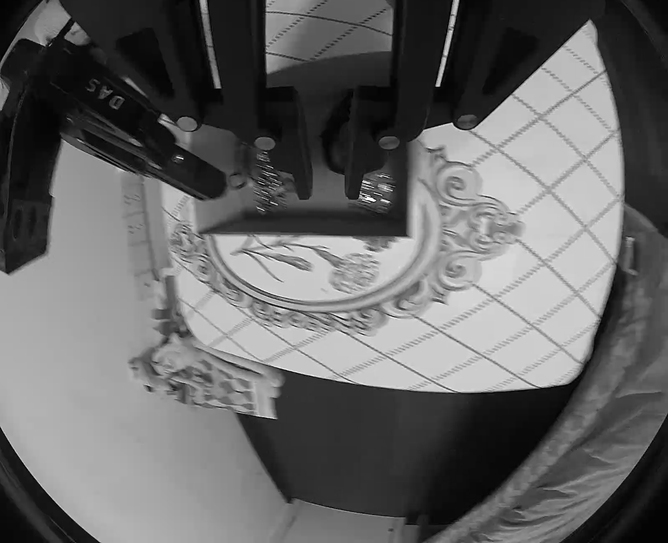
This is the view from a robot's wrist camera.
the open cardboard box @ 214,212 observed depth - 21.6 centimeters.
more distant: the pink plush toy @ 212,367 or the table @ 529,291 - The pink plush toy.
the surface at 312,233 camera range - 17.1 centimeters.
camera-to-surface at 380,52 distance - 11.7 centimeters.
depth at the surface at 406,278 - 22.8 centimeters.
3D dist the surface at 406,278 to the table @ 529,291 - 12.9 centimeters.
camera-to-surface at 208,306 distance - 31.8 centimeters.
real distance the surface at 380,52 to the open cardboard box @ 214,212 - 18.9 centimeters.
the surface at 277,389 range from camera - 63.2 centimeters.
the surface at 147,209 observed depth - 63.3 centimeters.
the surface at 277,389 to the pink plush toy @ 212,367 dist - 24.2 centimeters.
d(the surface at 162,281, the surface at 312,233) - 70.9 centimeters.
